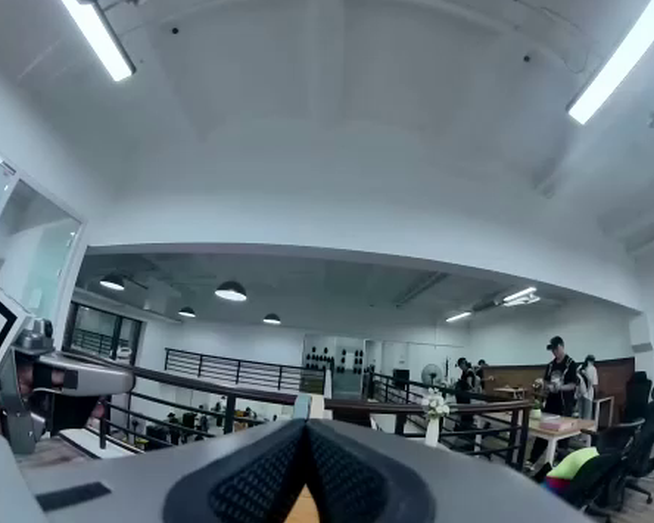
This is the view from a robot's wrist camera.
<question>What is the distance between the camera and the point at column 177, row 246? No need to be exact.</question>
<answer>Somewhere near 1.8 meters.</answer>
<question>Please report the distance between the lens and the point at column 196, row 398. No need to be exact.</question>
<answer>It's about 5.0 meters away.</answer>
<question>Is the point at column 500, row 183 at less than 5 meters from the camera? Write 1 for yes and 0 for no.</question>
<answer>1</answer>
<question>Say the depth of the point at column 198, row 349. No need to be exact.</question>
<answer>Roughly 5.6 meters.</answer>
